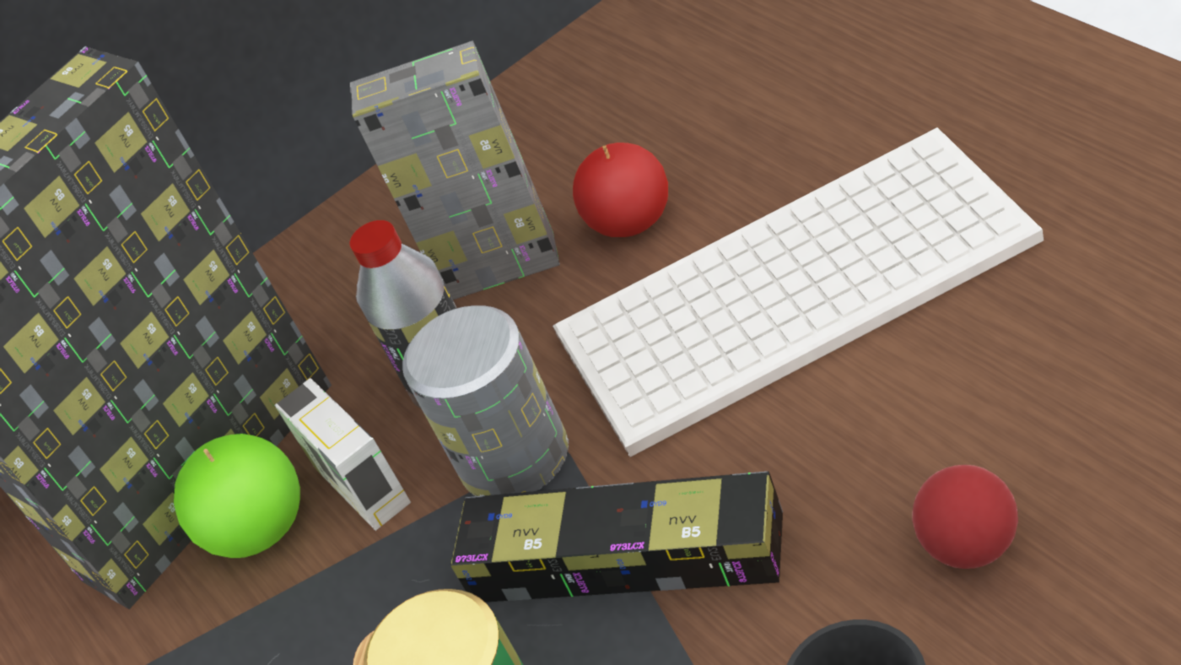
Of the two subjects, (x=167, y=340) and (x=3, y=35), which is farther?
(x=3, y=35)

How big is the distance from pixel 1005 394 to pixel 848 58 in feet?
1.18

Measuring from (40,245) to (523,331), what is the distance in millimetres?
340

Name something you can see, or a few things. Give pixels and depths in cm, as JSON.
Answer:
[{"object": "keyboard", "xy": [792, 288], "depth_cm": 110.7}]

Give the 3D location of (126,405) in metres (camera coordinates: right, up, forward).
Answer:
(-0.289, -0.045, 1.057)

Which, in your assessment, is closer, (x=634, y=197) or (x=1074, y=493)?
(x=1074, y=493)

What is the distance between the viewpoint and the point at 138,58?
1316mm

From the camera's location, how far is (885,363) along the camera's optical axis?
3.487 feet

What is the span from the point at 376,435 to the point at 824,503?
0.32 meters

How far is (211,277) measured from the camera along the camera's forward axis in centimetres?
108.2

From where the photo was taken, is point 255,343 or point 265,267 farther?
point 265,267

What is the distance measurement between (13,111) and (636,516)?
0.43 m

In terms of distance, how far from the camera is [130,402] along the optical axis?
1.06 m

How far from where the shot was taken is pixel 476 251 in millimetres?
1192

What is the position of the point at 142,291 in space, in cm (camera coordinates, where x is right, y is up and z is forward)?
(-27.5, 2.5, 104.2)

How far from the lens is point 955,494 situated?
0.91 m

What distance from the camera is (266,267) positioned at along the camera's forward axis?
1310mm

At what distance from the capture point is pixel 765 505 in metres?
0.96
